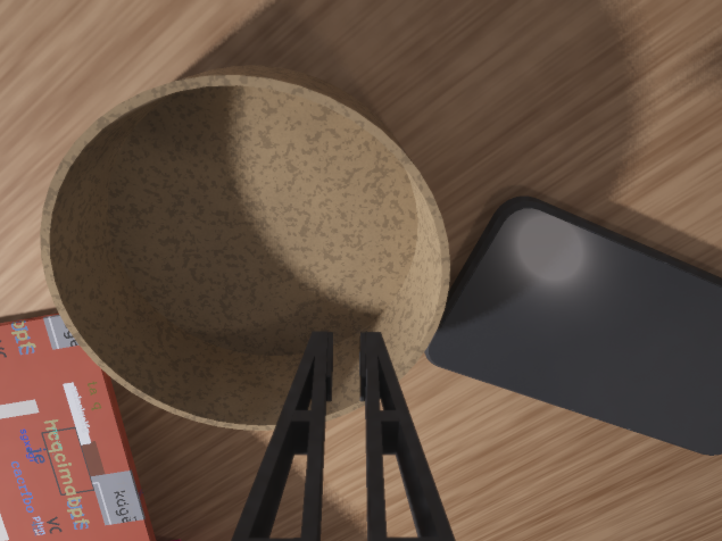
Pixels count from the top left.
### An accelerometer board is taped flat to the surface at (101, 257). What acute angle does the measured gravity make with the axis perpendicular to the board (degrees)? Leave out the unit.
85

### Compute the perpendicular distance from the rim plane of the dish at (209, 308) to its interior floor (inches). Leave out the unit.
1.4

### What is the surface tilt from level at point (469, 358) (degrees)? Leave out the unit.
0

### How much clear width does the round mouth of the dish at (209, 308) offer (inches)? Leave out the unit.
4.5

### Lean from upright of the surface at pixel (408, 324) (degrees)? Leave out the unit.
5

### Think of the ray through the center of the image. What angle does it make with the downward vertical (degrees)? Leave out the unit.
29

